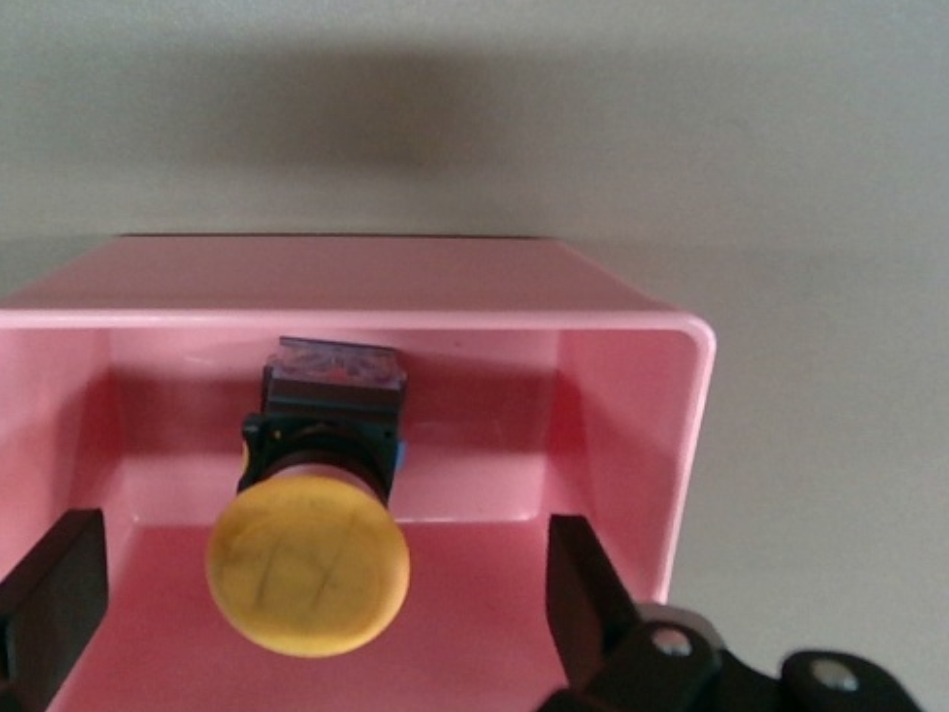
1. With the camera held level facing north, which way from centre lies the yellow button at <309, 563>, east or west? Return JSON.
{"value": "west"}
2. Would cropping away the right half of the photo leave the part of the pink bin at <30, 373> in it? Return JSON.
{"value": "yes"}
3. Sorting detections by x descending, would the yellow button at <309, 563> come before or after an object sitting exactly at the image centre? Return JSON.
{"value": "after"}
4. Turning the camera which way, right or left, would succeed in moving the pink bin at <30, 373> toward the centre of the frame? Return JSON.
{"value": "left"}
